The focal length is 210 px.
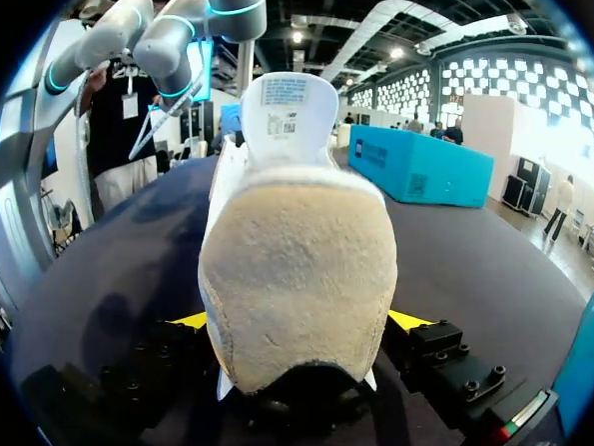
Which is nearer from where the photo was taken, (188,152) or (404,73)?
(188,152)

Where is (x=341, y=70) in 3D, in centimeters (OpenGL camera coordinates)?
(158.2, 564.3, -613.5)

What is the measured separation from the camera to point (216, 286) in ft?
0.181

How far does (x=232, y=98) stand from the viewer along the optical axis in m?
5.138

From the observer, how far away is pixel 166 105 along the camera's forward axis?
478 mm

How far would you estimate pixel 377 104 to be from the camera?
252.25 inches

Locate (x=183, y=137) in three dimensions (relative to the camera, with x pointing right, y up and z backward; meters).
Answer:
(-2.519, 1.922, -3.902)

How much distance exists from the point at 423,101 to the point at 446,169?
273.04 inches

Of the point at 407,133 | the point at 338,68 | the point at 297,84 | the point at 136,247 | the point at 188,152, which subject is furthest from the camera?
the point at 338,68

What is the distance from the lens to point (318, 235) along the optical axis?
0.173 ft

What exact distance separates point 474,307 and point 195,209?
1.362 ft

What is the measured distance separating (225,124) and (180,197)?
286.9 cm

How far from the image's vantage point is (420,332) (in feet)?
0.218

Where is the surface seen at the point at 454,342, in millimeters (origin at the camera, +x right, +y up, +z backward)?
(64, -48, -57)

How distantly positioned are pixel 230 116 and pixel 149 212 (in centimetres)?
291.5

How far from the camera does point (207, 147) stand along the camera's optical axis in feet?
13.967

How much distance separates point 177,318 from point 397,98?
793.6cm

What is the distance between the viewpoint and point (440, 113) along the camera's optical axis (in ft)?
15.366

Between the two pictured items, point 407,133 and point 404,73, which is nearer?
point 407,133

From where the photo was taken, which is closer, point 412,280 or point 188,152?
point 412,280

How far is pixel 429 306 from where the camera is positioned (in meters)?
0.152

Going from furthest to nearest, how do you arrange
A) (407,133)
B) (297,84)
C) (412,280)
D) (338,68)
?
(338,68)
(407,133)
(412,280)
(297,84)
